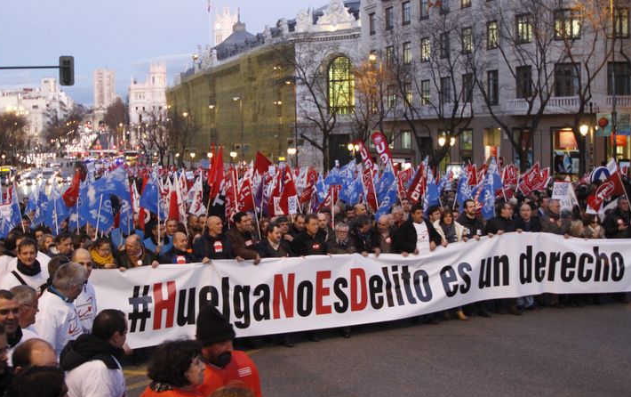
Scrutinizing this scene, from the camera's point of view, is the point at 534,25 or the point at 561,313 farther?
the point at 534,25

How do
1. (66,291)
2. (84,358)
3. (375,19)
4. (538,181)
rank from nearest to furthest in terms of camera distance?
(84,358), (66,291), (538,181), (375,19)

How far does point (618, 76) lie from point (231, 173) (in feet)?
113

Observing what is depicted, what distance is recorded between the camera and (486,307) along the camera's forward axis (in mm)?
13217

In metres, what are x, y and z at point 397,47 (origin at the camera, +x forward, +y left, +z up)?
(56.55, -5.36, 9.83)

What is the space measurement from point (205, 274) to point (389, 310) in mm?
2762

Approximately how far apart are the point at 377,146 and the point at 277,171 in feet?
9.23

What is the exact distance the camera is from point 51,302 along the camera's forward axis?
6.59m

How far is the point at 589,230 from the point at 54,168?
6798 centimetres

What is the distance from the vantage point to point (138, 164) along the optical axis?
7313 cm

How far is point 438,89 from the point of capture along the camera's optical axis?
50.9m

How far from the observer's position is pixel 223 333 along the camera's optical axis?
5.08m

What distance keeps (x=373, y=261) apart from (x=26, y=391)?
8521 millimetres

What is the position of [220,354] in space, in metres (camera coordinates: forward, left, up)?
(5.12, 0.56, -0.92)

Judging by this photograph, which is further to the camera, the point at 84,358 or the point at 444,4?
the point at 444,4

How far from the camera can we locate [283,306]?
11.3m

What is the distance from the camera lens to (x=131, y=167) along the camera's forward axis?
6826 centimetres

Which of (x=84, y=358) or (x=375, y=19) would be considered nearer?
(x=84, y=358)

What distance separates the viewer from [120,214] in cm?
1632

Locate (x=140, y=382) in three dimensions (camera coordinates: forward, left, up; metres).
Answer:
(9.65, 1.94, -2.03)

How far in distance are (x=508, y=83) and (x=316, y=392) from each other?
141ft

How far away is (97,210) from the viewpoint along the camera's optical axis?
15480 millimetres

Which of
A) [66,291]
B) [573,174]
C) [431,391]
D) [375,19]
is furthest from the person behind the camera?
[375,19]
